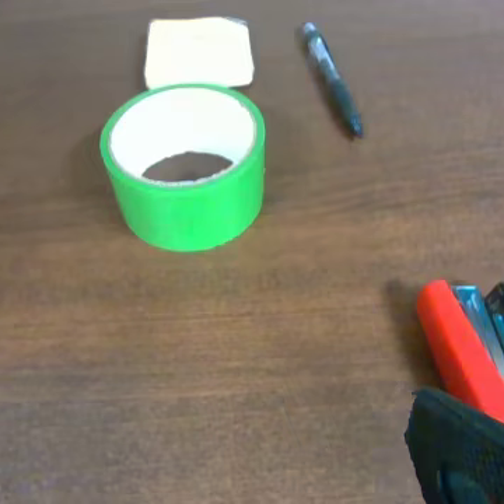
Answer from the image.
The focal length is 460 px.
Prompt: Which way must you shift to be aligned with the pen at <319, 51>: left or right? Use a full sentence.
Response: Relative to my fingers, the pen at <319, 51> is on my right.

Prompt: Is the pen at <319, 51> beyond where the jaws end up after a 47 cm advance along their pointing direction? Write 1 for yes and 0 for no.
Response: 0

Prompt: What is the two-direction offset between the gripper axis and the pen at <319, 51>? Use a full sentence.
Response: To line the gripper up with the pen at <319, 51> in its own frame, it should move 9.6 cm to the right and 5.9 cm up.

